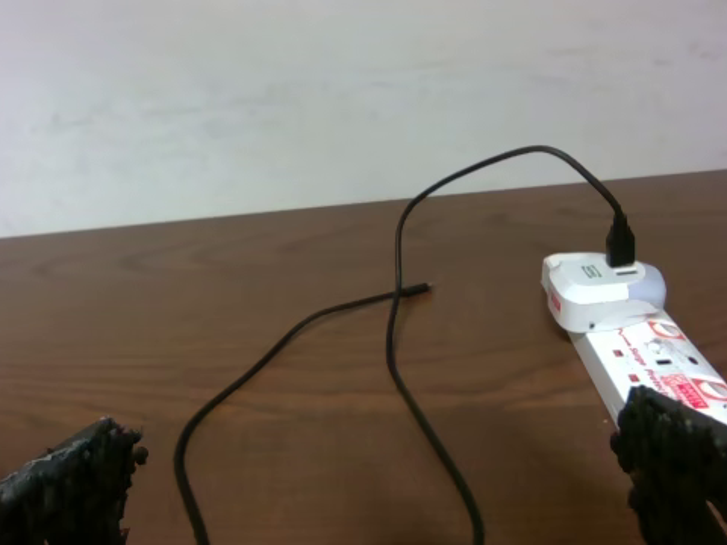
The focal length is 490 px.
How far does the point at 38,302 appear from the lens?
0.500m

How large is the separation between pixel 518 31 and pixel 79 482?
22.20 inches

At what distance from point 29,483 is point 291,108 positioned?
0.541m

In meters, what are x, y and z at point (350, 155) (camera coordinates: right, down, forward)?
(-0.015, -0.140, 0.587)

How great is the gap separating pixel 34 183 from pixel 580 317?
662 millimetres

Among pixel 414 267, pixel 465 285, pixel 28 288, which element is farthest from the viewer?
pixel 28 288

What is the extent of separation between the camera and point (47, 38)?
0.540 metres

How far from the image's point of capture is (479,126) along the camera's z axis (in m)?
0.565

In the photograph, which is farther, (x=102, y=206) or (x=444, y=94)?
(x=102, y=206)

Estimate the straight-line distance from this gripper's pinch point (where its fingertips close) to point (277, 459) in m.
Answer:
0.222

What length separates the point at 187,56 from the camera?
0.541 m

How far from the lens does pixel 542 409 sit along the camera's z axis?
30.7 cm

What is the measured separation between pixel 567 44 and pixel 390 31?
0.619ft

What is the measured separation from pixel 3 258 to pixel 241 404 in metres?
0.467

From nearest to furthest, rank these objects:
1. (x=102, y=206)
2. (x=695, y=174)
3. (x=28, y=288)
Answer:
(x=28, y=288)
(x=695, y=174)
(x=102, y=206)

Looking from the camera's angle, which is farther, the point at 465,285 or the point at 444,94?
the point at 444,94

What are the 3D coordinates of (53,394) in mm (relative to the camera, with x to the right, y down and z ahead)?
(-239, 94, 373)

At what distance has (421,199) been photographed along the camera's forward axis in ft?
1.979

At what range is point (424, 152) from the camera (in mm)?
581

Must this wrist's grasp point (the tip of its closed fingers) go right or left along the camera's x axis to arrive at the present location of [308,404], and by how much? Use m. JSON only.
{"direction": "left", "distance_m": 0.036}

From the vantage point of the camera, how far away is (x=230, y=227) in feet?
1.979

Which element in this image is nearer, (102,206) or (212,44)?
(212,44)

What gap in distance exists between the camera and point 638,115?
55.3 cm

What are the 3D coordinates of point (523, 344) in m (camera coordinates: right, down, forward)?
(0.116, 0.052, 0.360)

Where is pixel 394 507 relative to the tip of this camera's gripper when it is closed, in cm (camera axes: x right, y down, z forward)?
(1.9, 9.1, 16.7)

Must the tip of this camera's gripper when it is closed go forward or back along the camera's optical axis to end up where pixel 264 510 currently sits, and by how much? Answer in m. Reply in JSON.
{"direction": "forward", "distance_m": 0.174}

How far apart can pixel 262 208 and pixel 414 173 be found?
0.643 ft
